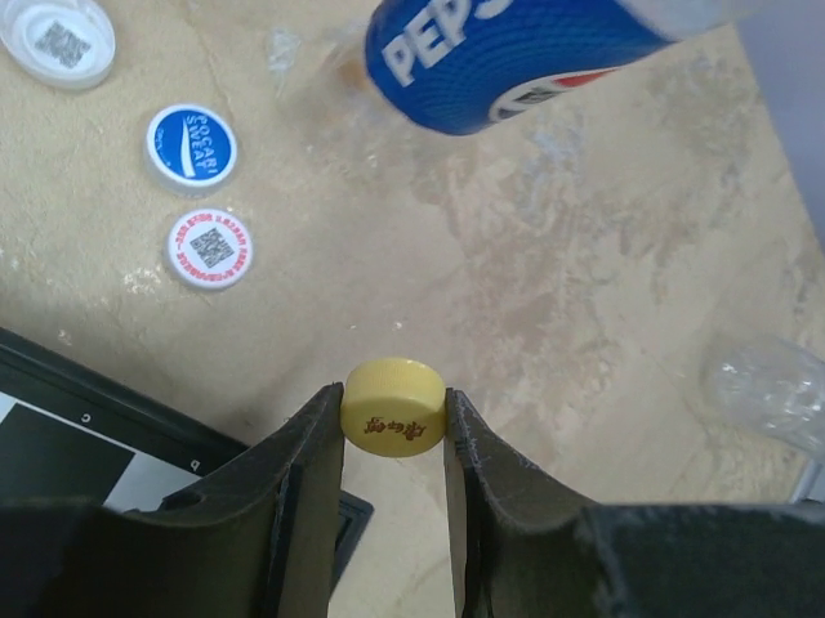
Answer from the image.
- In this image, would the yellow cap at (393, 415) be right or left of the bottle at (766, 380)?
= left
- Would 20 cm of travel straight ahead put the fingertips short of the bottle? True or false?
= False.
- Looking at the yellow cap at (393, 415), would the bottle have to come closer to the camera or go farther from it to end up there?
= closer
